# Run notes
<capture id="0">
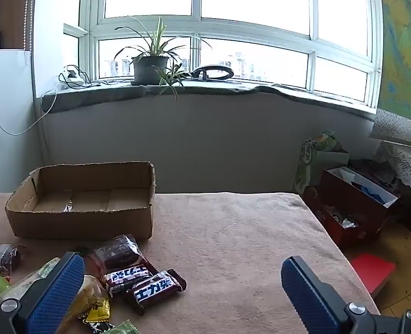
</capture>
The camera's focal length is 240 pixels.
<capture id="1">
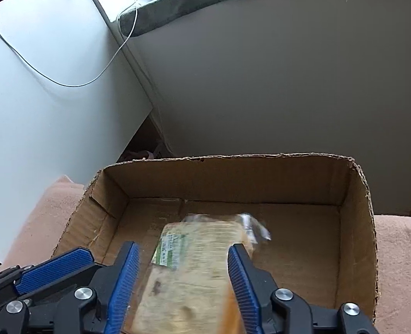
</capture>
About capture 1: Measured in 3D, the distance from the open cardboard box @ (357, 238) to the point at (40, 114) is 54.3 centimeters.
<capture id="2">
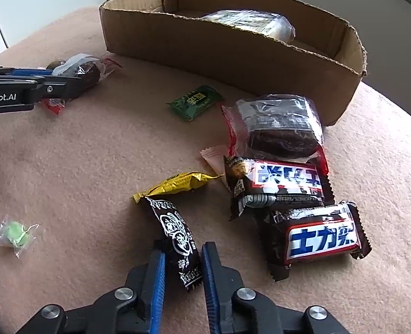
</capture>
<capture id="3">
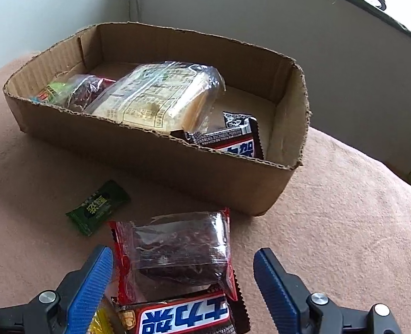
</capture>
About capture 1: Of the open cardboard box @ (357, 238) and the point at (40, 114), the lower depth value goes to the open cardboard box @ (357, 238).
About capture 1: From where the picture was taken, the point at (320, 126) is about 61.0 centimeters away.
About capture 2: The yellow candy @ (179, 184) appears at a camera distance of 13.4 centimeters.
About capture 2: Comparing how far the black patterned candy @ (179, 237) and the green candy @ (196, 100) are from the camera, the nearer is the black patterned candy.
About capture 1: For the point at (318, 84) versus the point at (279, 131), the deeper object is the point at (279, 131).
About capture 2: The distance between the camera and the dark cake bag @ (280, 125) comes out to 14.0 centimeters.
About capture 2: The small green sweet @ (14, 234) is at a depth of 10.4 centimeters.
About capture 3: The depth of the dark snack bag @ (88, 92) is 19.9 centimeters.
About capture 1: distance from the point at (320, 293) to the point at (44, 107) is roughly 54.6 centimeters
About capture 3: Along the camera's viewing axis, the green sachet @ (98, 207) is 15.8 centimeters out.
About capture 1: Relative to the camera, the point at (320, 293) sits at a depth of 15.4 centimeters.
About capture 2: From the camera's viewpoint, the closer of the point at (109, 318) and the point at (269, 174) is the point at (109, 318).
